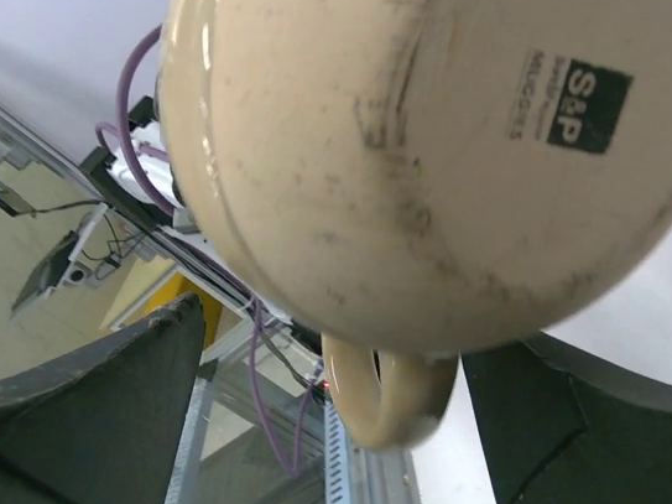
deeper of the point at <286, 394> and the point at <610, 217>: point at <286, 394>
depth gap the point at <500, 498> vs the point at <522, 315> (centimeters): 4.3
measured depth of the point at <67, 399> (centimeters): 7.2
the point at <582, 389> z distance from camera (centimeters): 7.7
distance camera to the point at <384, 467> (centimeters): 54.2
